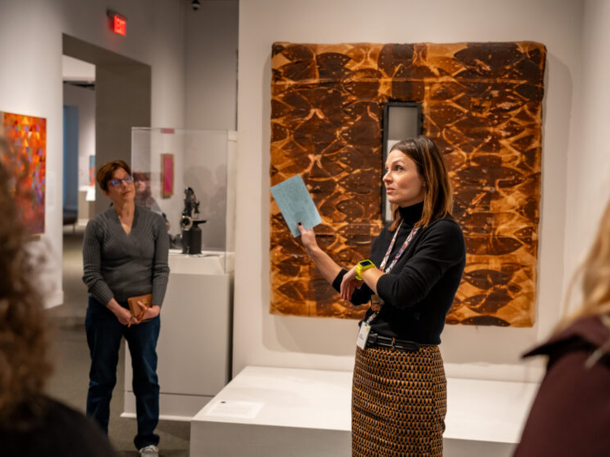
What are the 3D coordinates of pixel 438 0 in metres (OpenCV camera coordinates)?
(0.84, -1.43, 4.36)

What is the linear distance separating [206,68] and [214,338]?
22.2 ft

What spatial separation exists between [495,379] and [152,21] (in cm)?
729

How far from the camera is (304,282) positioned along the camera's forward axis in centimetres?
450

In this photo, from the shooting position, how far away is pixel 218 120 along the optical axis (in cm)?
1044

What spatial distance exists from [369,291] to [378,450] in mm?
592

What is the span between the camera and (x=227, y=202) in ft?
15.4

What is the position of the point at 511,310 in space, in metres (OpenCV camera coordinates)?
(1.29, 0.51, 4.33)

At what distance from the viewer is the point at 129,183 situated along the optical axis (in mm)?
3710

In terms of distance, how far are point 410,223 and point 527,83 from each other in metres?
2.21

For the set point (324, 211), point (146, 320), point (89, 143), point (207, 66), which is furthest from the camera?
point (89, 143)

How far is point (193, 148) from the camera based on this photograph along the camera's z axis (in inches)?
185

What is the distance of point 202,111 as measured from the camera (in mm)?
10577

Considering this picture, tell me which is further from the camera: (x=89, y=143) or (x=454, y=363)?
(x=89, y=143)

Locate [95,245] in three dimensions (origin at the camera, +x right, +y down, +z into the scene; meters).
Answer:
(-1.08, 0.09, 3.58)

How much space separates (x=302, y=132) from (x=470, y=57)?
114 centimetres

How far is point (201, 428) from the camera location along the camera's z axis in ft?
11.7

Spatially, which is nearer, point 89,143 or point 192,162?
point 192,162

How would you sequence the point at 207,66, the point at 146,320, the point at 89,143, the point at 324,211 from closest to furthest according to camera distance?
1. the point at 146,320
2. the point at 324,211
3. the point at 207,66
4. the point at 89,143

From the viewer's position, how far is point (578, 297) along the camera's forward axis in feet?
12.5

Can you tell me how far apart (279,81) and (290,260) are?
1158 millimetres

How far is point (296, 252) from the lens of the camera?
4.49 metres

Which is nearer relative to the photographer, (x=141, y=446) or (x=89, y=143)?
(x=141, y=446)
